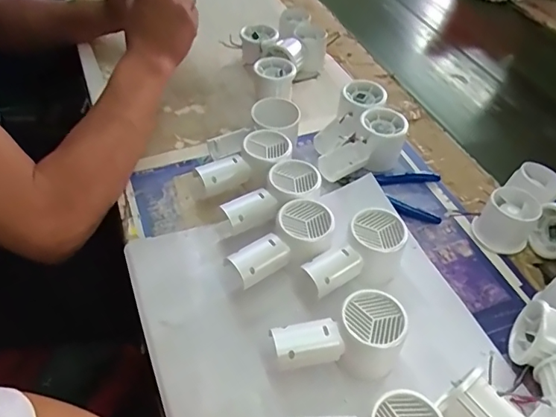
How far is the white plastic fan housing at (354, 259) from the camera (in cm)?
46.0
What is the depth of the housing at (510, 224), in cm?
51.4
